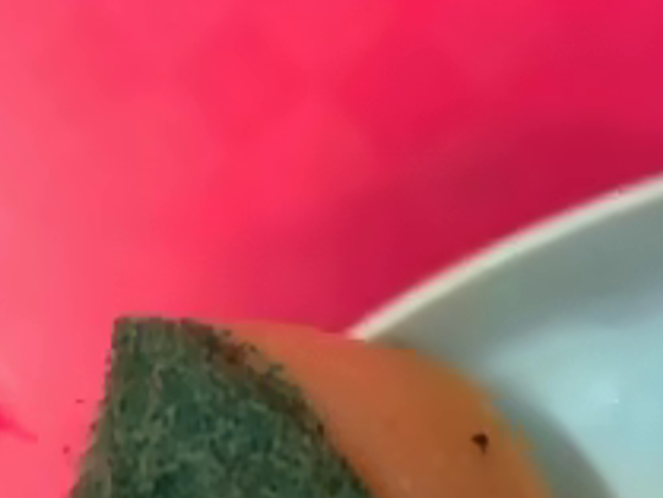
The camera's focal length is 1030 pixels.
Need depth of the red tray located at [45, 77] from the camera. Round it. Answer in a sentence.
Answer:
The red tray located at [45, 77] lies at roughly 0.12 metres from the camera.
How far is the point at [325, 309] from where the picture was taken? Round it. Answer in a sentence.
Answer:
The camera sees the point at [325, 309] at a depth of 0.11 metres.
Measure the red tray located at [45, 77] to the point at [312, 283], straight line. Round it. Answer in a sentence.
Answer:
The 3D distance between the red tray located at [45, 77] and the point at [312, 283] comes to 0.04 metres.
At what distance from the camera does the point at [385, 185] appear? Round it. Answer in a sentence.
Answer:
The range from the camera to the point at [385, 185] is 0.12 metres.
